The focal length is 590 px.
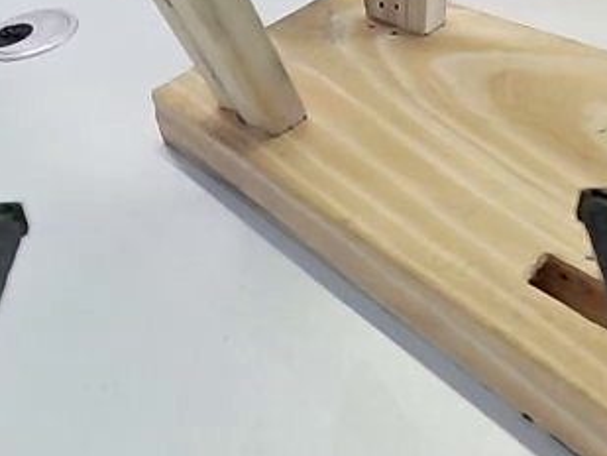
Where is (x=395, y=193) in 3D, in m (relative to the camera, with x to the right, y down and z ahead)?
(0.030, -0.012, 0.198)

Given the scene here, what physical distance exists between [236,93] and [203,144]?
1.42 inches

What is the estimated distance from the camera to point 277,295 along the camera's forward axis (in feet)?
0.698

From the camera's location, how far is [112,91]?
0.311m

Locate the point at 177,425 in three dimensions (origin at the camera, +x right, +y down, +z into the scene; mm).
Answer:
(-39, 60, 184)

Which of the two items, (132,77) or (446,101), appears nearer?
(446,101)

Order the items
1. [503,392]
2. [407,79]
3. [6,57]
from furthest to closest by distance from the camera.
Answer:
[6,57]
[407,79]
[503,392]

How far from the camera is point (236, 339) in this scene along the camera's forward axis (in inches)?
7.97

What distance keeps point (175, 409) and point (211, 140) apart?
0.101 metres

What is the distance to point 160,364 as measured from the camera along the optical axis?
0.198 meters

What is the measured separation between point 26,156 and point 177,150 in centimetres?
7.6

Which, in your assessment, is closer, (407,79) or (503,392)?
(503,392)

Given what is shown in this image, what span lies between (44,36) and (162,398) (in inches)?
10.44

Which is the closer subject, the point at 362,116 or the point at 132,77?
the point at 362,116

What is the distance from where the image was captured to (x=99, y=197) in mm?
254

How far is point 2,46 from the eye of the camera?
13.74 inches

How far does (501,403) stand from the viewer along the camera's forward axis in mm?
181

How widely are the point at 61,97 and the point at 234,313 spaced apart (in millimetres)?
178

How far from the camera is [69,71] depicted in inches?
12.86

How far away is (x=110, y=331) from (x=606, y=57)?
21.4 centimetres

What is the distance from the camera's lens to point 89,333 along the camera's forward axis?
20.8 centimetres

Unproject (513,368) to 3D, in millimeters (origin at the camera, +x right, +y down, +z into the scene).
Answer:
(55, 37, 165)

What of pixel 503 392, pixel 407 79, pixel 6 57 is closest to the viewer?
pixel 503 392
